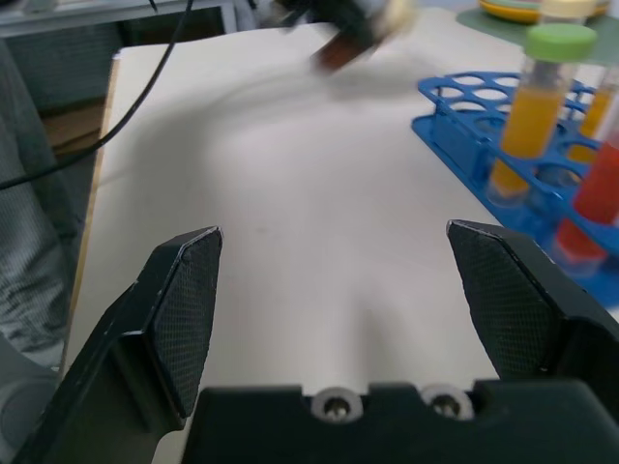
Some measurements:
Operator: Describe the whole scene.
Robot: A black two-fingered gripper is open above a pale tabletop. On the right, a rack holds capped tubes containing orange and red contents, with a yellow dish-like object behind it. A dark cable crosses the left side, and a blurry dark object is near the top of the table.
Operator: How far does the spot located at [463, 125] lie from the point of view of this shot (cm)? Just the number.
Robot: 28.1
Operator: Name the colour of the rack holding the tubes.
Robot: Blue
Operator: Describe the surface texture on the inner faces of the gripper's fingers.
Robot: A fine, textured grid-like pattern
